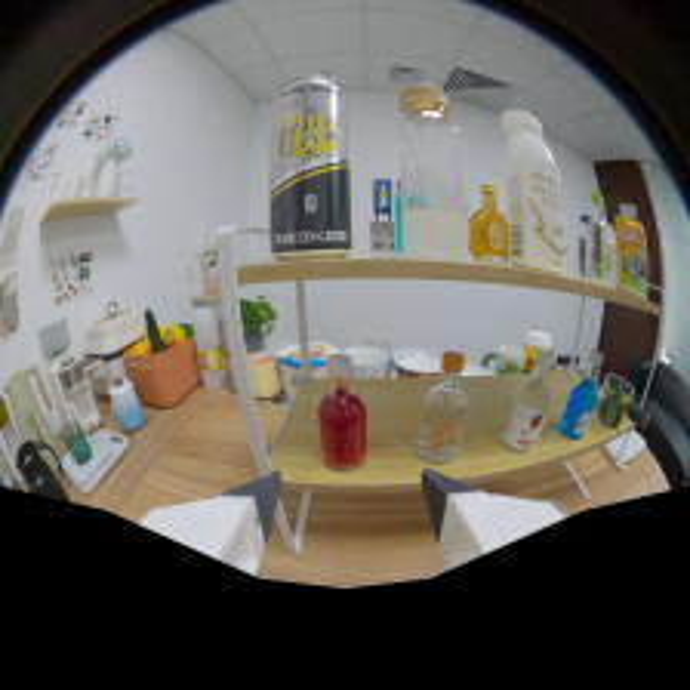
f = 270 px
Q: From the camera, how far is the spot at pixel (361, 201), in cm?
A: I'd say 172.5 cm.
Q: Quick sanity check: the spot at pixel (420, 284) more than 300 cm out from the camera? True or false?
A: false
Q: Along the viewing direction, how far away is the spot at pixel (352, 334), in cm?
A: Its depth is about 204.8 cm.
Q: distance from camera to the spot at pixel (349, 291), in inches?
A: I'd say 76.5 in.
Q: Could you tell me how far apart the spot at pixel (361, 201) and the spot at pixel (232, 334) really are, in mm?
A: I'd say 1887 mm.
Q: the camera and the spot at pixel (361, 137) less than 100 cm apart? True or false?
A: false
